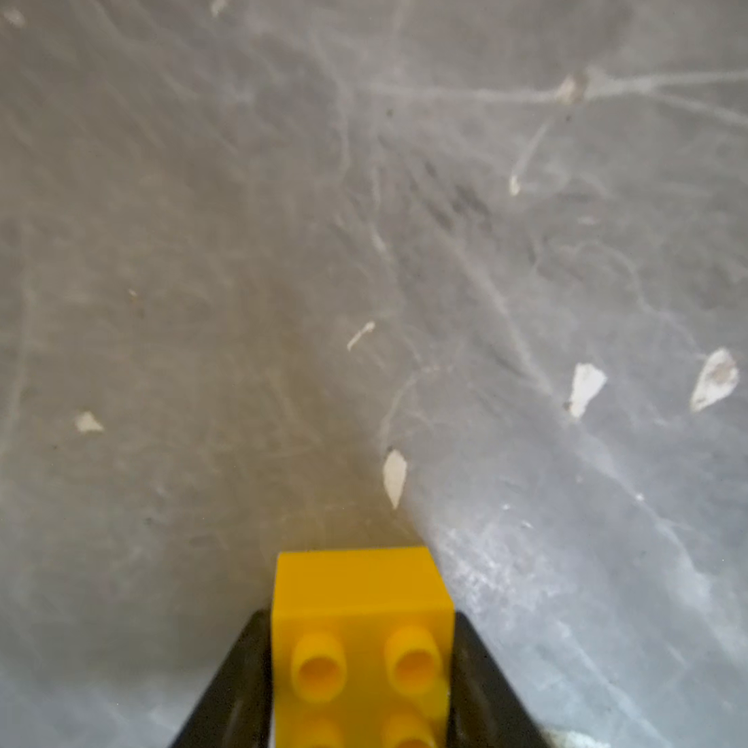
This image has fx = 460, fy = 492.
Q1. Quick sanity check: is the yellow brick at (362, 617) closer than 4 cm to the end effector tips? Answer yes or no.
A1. yes

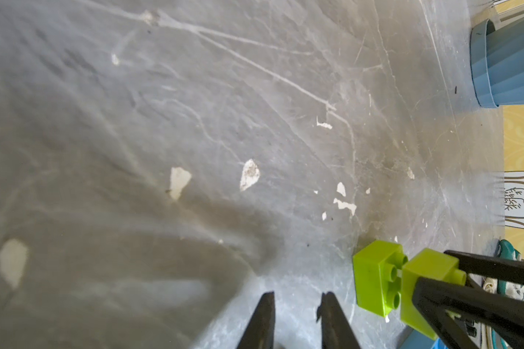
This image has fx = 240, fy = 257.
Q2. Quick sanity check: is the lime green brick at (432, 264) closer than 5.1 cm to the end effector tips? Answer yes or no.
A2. no

